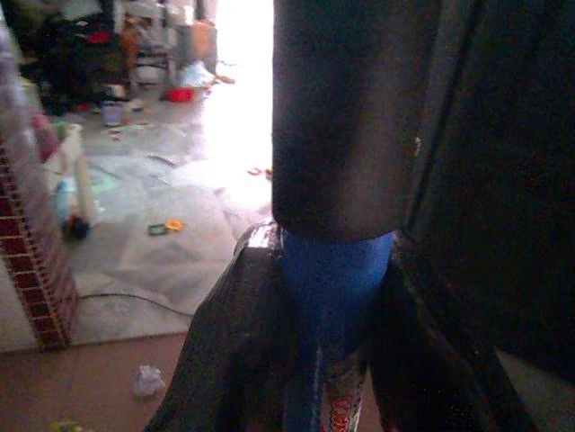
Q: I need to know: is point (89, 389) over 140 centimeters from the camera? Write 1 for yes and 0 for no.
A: 0
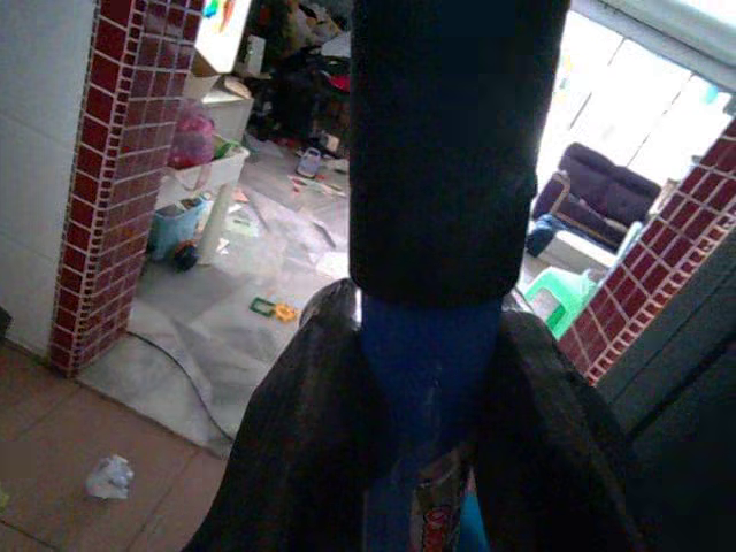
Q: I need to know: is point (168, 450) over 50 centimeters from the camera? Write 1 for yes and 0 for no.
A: 1
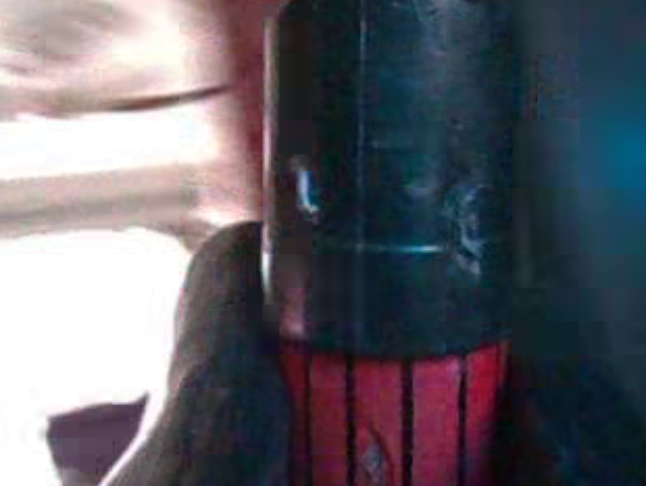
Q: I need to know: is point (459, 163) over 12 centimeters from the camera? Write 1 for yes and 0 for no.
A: 0
